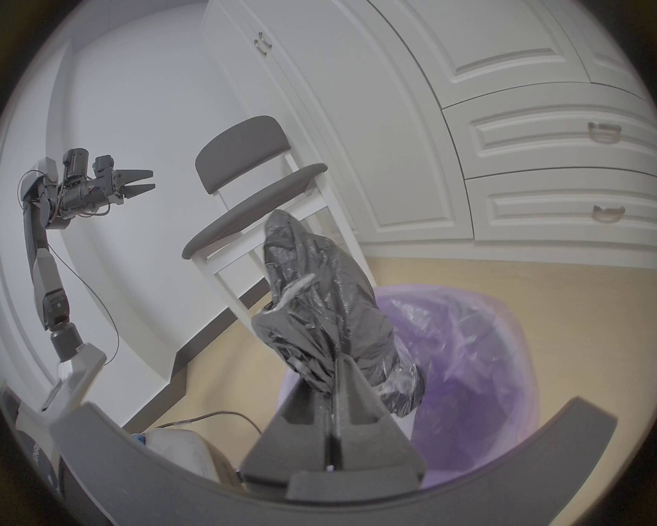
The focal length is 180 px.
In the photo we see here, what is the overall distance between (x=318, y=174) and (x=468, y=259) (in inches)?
20.84

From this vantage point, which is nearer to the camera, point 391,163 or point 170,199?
point 391,163

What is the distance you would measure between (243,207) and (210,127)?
1.031m

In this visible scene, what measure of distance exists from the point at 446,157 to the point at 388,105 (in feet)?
0.674

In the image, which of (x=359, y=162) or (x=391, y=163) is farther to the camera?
(x=359, y=162)

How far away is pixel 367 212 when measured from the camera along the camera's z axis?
669 mm

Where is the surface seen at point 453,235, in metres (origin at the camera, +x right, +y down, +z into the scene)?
(0.389, -0.085, 0.476)

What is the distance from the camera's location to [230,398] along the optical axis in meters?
0.462

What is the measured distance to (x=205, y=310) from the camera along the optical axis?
0.868 metres

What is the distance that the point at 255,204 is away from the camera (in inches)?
13.04

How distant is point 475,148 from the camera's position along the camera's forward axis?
0.296 meters

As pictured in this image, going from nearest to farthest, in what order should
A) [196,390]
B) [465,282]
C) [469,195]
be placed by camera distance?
[469,195]
[465,282]
[196,390]

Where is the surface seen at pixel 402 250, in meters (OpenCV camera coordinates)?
(0.296, -0.051, 0.674)

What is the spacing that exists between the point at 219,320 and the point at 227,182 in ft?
2.449

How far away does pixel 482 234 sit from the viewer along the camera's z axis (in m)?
0.405

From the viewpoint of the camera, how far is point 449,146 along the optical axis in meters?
0.338

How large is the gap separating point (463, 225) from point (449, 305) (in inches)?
16.15

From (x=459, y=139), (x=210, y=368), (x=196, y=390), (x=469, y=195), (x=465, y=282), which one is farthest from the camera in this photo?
(x=210, y=368)

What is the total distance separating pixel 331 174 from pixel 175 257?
0.898 meters

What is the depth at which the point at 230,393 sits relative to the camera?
1.580ft

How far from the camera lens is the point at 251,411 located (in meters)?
0.394

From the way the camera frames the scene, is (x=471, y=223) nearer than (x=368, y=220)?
Yes

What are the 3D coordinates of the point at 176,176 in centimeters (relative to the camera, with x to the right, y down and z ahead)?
(-84.8, -48.5, 73.5)
